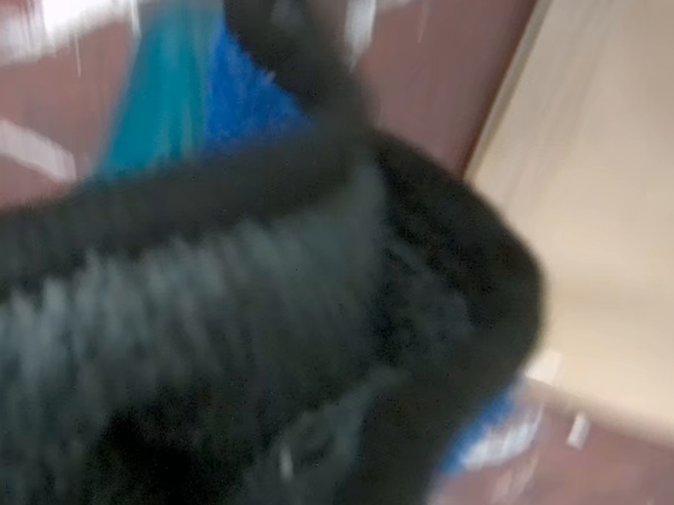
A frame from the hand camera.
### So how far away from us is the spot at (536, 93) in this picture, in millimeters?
190mm

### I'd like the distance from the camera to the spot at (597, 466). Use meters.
0.224m

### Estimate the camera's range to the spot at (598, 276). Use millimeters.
195mm

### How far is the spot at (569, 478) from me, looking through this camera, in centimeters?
22.3cm

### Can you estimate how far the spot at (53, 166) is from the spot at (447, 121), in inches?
5.2in

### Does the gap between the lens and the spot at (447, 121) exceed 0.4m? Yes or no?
no

